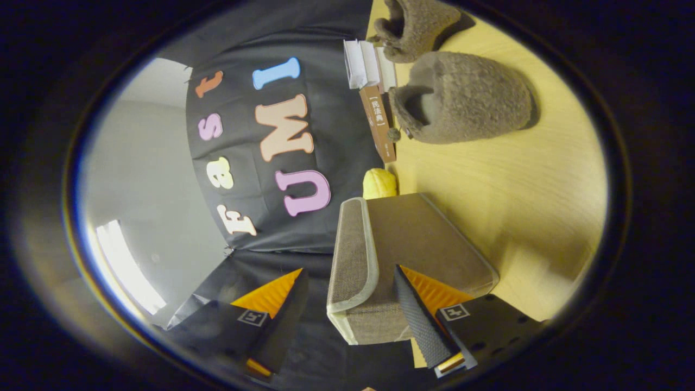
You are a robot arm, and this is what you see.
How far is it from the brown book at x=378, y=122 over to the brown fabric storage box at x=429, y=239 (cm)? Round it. 42 centimeters
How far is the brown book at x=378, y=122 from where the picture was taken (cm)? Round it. 47 centimeters
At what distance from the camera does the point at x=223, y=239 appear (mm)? 1356 millimeters
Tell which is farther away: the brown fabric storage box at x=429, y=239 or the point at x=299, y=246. the point at x=299, y=246
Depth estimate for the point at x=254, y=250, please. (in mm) 1269 millimeters
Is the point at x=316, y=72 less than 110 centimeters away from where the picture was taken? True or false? true
